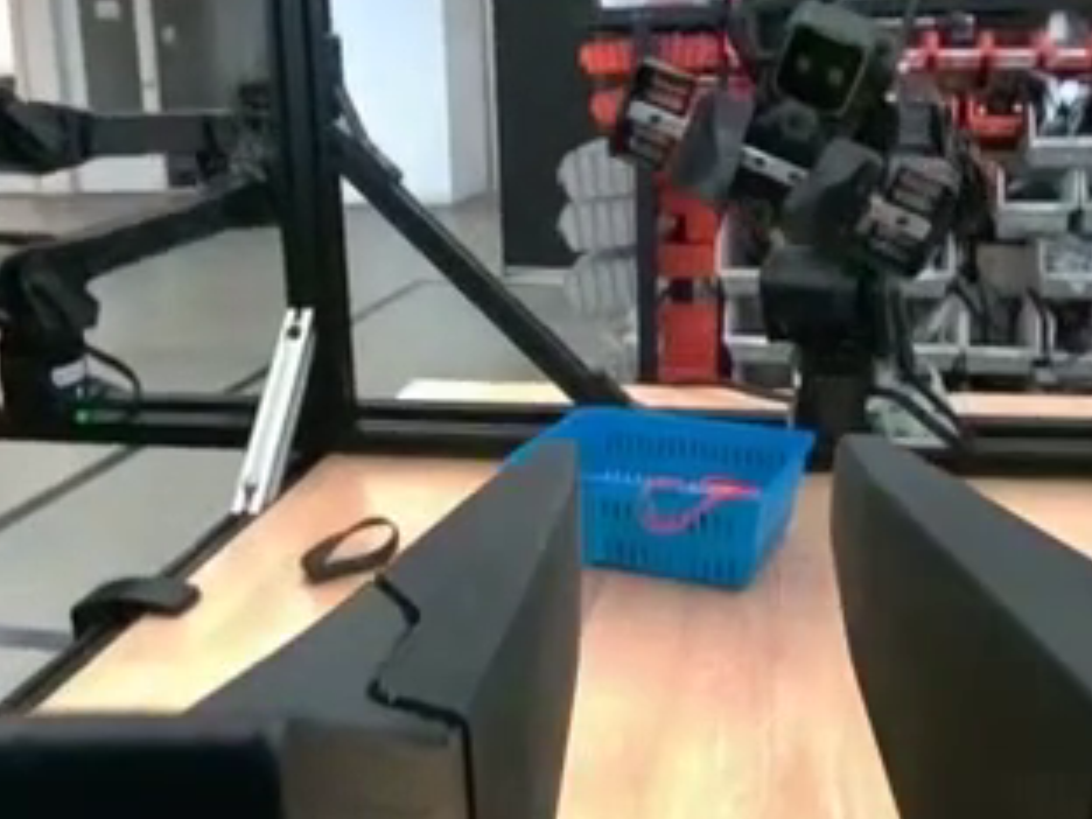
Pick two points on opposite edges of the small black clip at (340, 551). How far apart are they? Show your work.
Actual size ≈ 5.8 cm
Opposite edges: (303, 561), (402, 536)
Size in pixels = √((402 - 303)² + (561 - 536)²) = 102 px
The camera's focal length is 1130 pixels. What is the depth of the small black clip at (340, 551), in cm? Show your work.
Distance from the camera = focal length × actual size / size in pixels = 1130 × 5.8 / 102 = 64.3 cm
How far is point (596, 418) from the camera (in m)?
0.716
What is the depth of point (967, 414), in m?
0.821
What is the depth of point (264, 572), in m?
0.630
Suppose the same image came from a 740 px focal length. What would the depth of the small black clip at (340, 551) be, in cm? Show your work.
Distance from the camera = focal length × actual size / size in pixels = 740 × 5.8 / 102 = 42.1 cm
